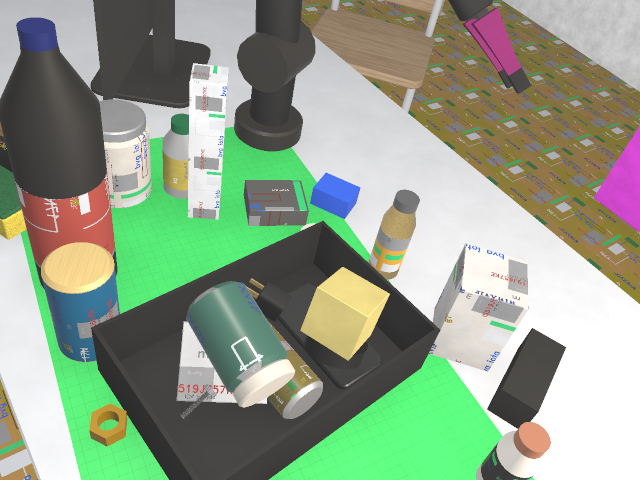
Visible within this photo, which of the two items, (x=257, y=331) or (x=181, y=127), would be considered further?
(x=181, y=127)

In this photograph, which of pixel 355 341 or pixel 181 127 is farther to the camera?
pixel 181 127

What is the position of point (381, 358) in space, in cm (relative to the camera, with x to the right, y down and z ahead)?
(7.1, 13.7, 68.4)

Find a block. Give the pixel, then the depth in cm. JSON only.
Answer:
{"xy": [335, 195], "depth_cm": 84.7}

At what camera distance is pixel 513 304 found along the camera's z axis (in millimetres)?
628

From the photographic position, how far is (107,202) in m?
0.634

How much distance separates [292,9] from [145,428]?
1.874ft

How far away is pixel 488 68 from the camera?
3211 mm

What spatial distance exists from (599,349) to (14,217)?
0.751 metres

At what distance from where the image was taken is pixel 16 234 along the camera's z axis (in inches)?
28.94

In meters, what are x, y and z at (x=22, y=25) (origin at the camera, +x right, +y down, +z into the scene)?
(-0.249, -0.179, 0.496)

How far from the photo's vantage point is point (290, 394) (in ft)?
1.927

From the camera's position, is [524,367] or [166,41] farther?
[166,41]

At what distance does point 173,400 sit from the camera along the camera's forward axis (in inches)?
24.14

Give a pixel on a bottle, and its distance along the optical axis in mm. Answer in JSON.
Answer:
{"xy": [395, 234], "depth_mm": 732}

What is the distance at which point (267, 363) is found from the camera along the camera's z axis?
0.537 meters

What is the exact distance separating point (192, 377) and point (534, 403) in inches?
14.20

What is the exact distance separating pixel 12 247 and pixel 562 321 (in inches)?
27.90

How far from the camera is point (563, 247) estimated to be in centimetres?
90.0
